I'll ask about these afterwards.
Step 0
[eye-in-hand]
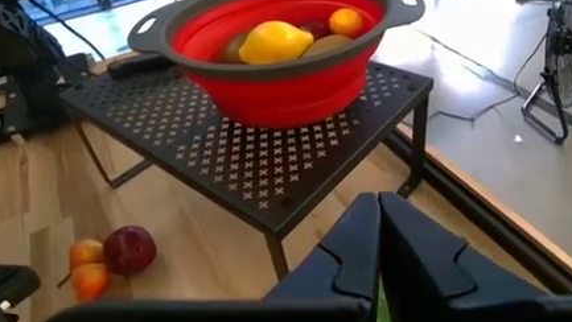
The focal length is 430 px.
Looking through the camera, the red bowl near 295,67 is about 11.2in away.
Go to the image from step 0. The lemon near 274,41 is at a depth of 13.9in.
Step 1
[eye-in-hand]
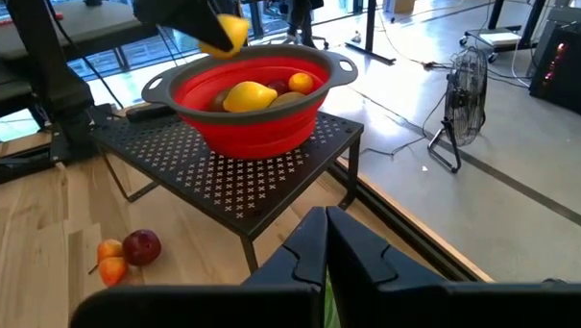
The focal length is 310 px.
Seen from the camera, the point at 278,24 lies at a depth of 145.5in.
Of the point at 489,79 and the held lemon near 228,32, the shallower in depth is the held lemon near 228,32.
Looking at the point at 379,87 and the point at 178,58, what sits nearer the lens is the point at 379,87.
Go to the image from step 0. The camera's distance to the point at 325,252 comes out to 2.8in.
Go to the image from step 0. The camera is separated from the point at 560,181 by 58.4in.
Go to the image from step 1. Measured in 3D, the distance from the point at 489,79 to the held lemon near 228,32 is 117.1in.
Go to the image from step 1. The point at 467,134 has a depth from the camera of 70.3in.
